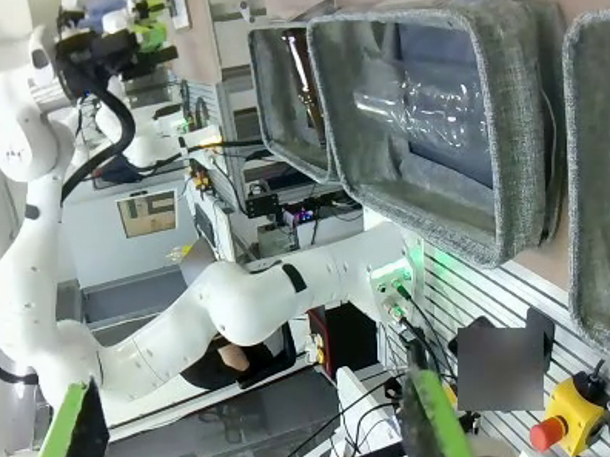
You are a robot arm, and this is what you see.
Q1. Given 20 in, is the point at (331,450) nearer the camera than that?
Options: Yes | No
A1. No

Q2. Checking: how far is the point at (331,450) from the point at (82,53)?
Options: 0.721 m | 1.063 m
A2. 1.063 m

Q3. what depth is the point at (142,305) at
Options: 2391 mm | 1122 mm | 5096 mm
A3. 5096 mm

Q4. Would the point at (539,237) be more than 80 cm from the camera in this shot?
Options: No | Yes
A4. No

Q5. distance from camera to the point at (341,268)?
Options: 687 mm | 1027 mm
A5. 1027 mm

